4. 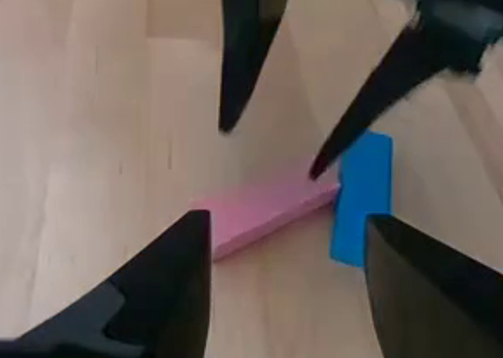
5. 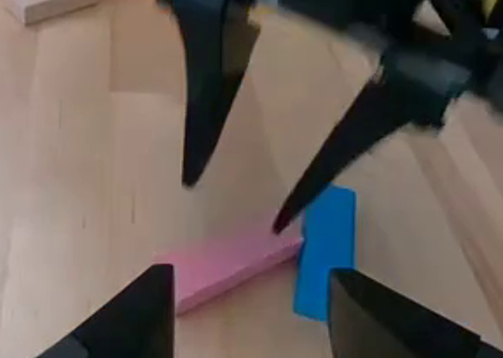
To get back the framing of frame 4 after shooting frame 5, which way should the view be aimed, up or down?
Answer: down
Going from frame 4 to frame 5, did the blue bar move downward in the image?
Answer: yes
